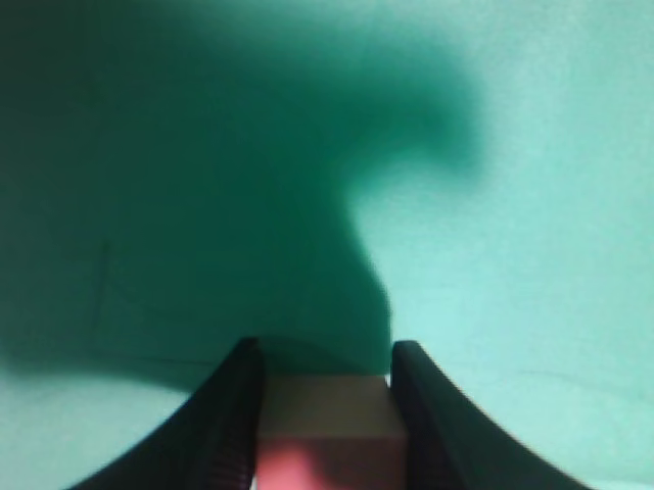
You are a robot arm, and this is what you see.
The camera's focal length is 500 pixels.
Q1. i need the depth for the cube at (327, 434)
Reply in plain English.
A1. I'd estimate 0.097 m.

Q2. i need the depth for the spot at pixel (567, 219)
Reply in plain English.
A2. I'd estimate 0.139 m.

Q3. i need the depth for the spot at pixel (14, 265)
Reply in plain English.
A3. I'd estimate 0.111 m.

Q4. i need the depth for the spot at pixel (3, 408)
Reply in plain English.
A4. I'd estimate 0.115 m.

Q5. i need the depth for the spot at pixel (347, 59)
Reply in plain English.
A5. I'd estimate 0.122 m.

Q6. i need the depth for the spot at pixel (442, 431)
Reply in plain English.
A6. I'd estimate 0.080 m.

